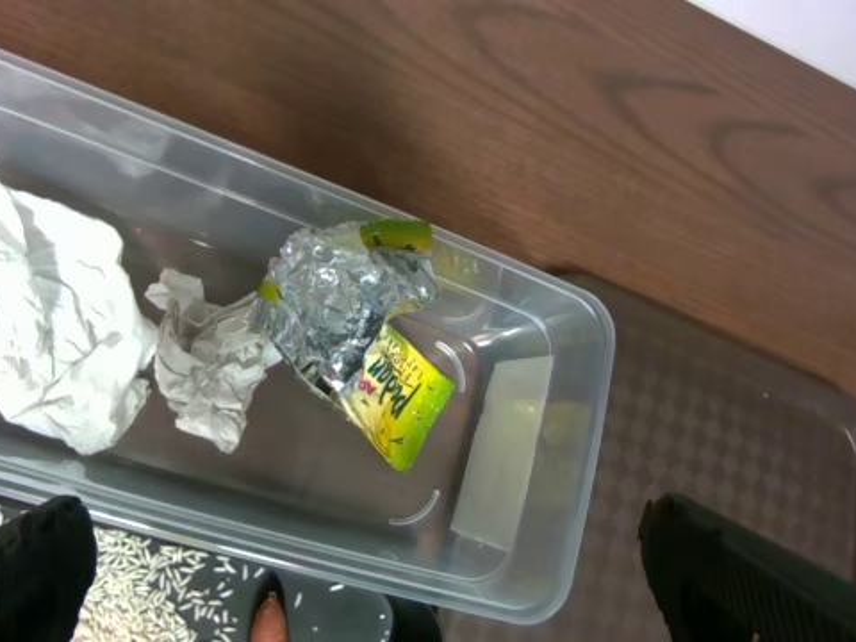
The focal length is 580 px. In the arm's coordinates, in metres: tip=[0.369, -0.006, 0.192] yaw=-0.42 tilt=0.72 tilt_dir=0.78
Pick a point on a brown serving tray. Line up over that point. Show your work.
Brown serving tray: at (735, 434)
Spot straight below the gripper: (238, 471)
Error right in the image: about 0.313 m
Error up in the image: about 0.020 m
Image right, in the arm's axes = (cos(yaw), sin(yaw)) = (cos(-0.42), sin(-0.42)) = (0.913, -0.408)
Image up, in the arm's axes = (-sin(yaw), cos(yaw)) = (0.408, 0.913)
Move = error right * image right + error up * image up = 0.313 * (0.913, -0.408) + 0.020 * (0.408, 0.913) = (0.294, -0.109) m
New position = tip + move = (0.369, -0.006) + (0.294, -0.109) = (0.663, -0.115) m
Distance to move = sqrt(0.294^2 + (-0.109)^2) = 0.314 m
Lined up before the move (within 0.02 m)? 0.314 >= 0.02, so no
